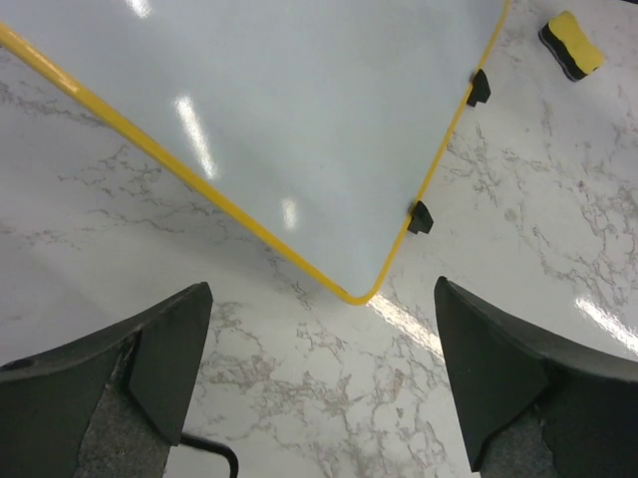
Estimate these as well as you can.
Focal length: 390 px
Question: Estimate the camera's range to the spot at (570,165).
A: 6 cm
B: 40 cm
C: 12 cm
D: 22 cm
Answer: B

Question: At what distance from the camera does the spot at (438,166) appear?
A: 9 cm
B: 18 cm
C: 72 cm
D: 37 cm
Answer: D

Question: If you stretched a string from the spot at (51,70) straight to the spot at (131,179), how long would it be?
A: 9 cm
B: 17 cm
Answer: B

Question: If I'm looking through this camera, how far away is the spot at (515,177)?
A: 38 cm
B: 54 cm
Answer: A

